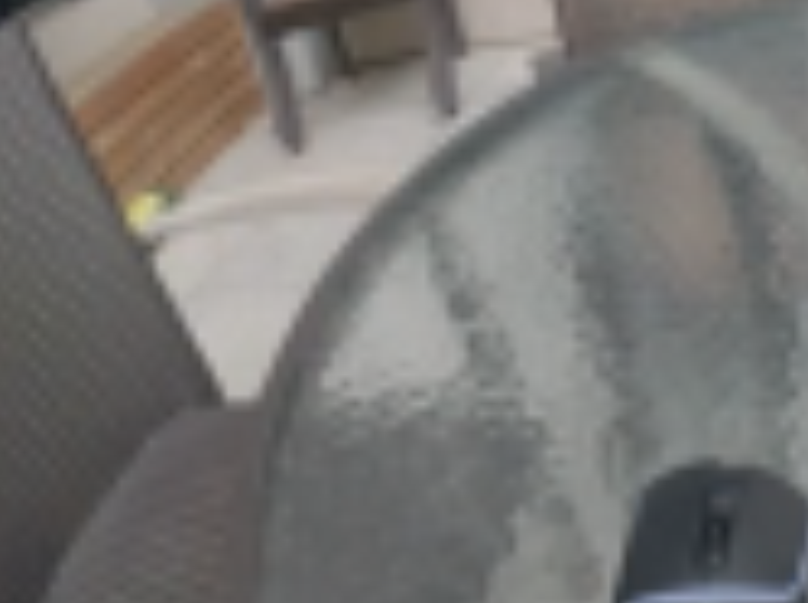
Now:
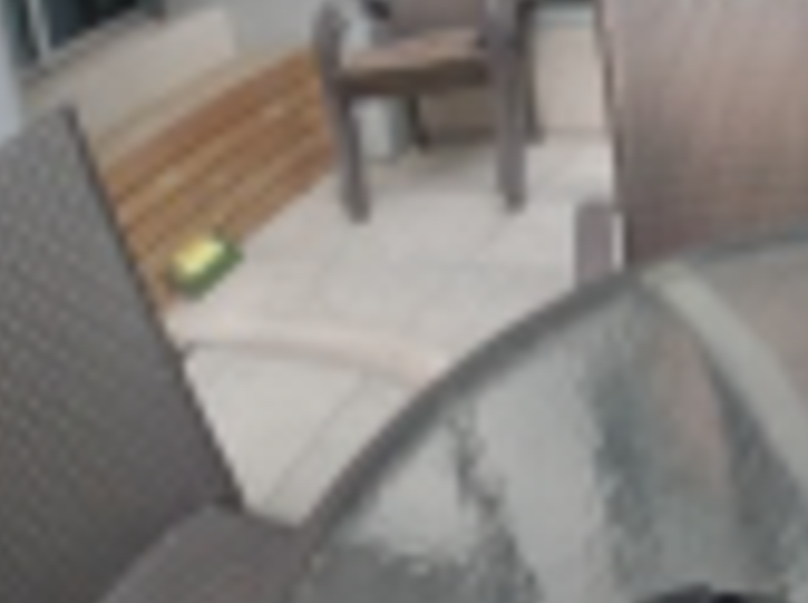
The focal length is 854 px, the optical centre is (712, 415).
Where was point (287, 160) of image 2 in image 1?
[216, 109]
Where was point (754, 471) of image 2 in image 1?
[769, 176]
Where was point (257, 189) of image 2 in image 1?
[191, 140]
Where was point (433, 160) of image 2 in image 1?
[362, 87]
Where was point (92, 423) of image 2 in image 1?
[65, 330]
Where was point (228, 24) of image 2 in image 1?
out of view
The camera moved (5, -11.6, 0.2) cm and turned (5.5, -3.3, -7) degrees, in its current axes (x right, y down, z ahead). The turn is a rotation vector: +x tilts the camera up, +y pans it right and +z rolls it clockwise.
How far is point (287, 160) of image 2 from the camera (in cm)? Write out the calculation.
Match in image 1: (216, 109)
Lens distortion: too large to triangulate
Depth ≈ 264.0 cm
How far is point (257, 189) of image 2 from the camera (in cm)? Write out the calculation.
Match in image 1: (191, 140)
Lens distortion: too large to triangulate
Depth ≈ 254.2 cm
